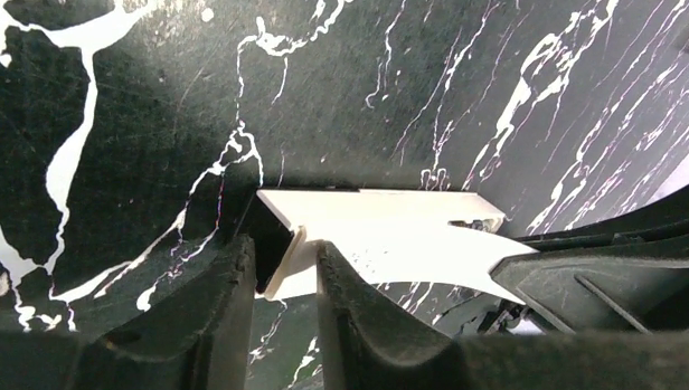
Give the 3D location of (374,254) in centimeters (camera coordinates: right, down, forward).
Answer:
(1.0, 2.1, 17.7)

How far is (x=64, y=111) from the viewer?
0.311 ft

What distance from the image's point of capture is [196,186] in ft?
0.43

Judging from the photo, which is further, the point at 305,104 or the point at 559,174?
the point at 559,174

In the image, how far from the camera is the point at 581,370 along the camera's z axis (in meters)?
0.03

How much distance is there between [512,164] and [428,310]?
13.2cm

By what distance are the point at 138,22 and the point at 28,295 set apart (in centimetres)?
7.7

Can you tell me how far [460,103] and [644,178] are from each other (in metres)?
0.46

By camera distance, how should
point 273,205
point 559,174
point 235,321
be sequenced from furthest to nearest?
point 559,174 → point 273,205 → point 235,321

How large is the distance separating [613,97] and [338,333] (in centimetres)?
30.3

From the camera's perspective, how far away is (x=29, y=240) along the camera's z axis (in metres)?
0.11

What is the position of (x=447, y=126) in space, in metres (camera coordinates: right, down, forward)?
(0.042, -0.028, 0.205)

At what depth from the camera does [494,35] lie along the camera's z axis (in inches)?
7.27

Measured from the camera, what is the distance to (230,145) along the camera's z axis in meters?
0.13

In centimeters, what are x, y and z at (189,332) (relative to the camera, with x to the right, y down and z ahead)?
(-2.5, 2.2, 7.6)

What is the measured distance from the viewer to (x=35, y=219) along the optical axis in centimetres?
10.6

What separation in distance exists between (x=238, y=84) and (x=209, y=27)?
18 mm

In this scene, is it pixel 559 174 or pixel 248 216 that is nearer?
pixel 248 216

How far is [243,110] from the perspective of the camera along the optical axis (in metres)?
0.13

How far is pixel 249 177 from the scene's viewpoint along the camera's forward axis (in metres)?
0.14

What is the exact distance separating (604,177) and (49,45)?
0.45 m

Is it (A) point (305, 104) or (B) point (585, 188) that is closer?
(A) point (305, 104)

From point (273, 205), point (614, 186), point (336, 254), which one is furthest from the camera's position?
point (614, 186)
